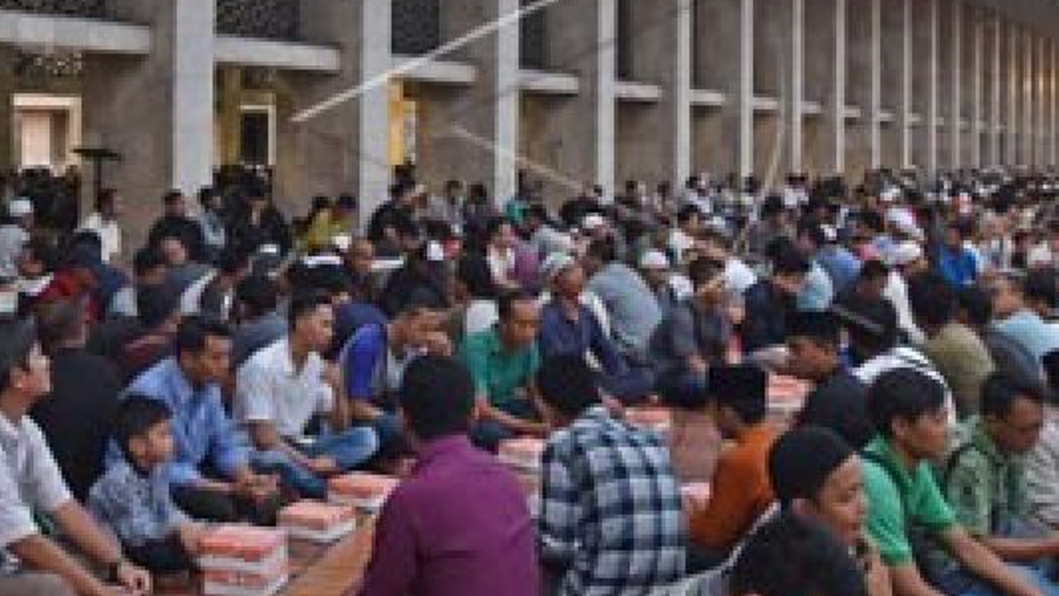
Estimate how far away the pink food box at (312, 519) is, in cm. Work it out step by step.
Endpoints: (277, 516), (356, 527)
Real span ≈ 33.2 cm
Apparent span = √((356 − 277)² + (527 − 516)²) = 80 px
Focal length ≈ 1370 px
Distance = focal length × real span / apparent span = 1370 × 33.2 / 80 = 568.6 cm
